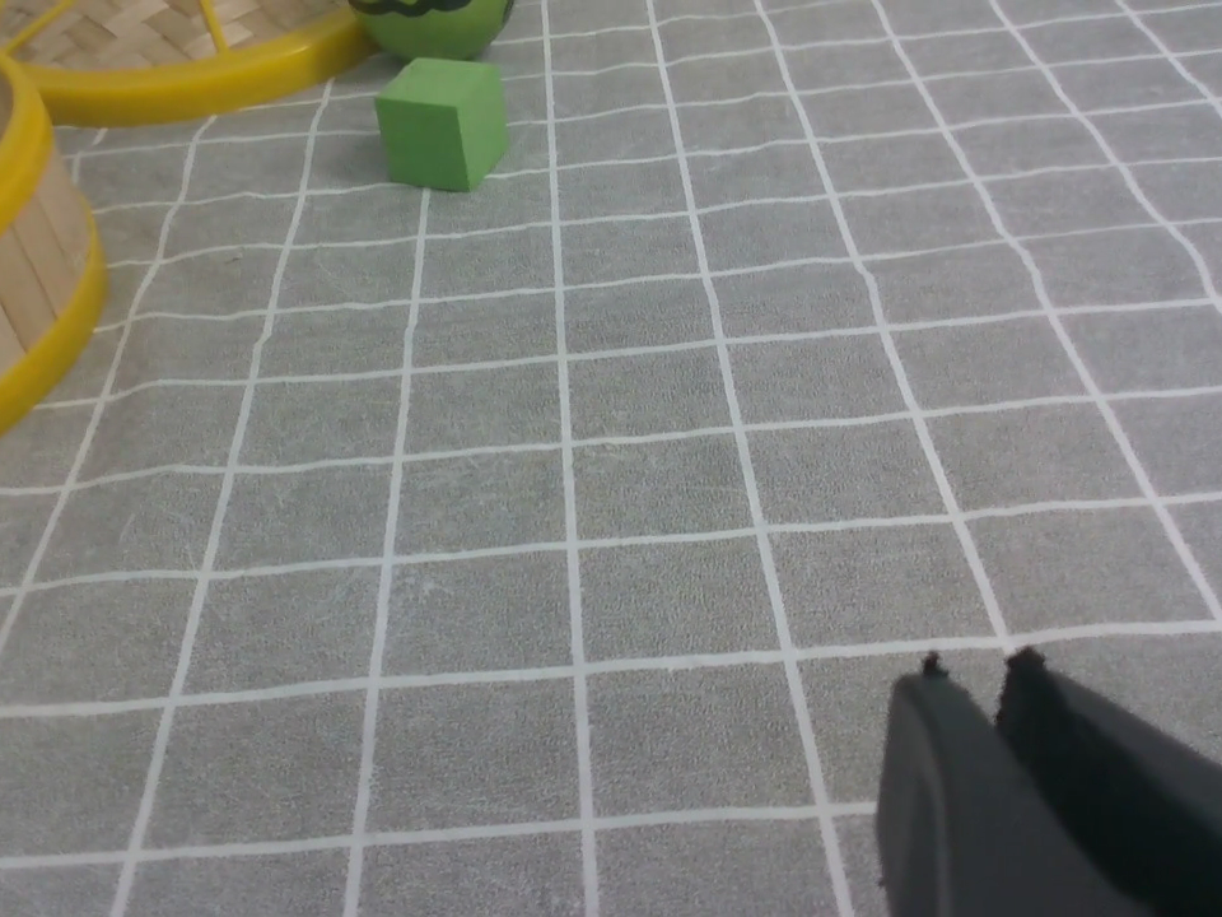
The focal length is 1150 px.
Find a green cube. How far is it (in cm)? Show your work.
Pixel: (442, 112)
Edges: (441, 60), (441, 189)
Size in the image = 189 - 60 = 129 px
True size ~ 4.9 cm
Depth = focal length * true size / size in the image = 1150 * 4.9 / 129 = 43.7 cm
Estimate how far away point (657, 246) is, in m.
0.404
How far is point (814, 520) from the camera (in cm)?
30.2
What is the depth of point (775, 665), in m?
0.270
